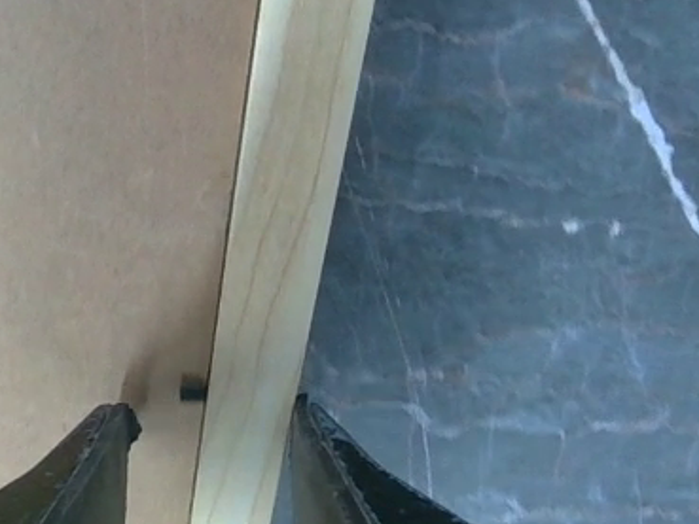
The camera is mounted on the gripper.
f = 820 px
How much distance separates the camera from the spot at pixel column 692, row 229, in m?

0.146 m from the camera.

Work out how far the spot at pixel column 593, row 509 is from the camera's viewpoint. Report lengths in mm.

It's roughly 171 mm from the lens.

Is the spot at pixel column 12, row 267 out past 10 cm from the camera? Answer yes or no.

yes

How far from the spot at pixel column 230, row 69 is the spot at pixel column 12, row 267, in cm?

They're about 5.4 cm apart.

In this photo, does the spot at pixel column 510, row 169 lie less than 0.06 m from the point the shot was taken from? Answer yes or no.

no

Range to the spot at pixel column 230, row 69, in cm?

Close to 13.2 cm.

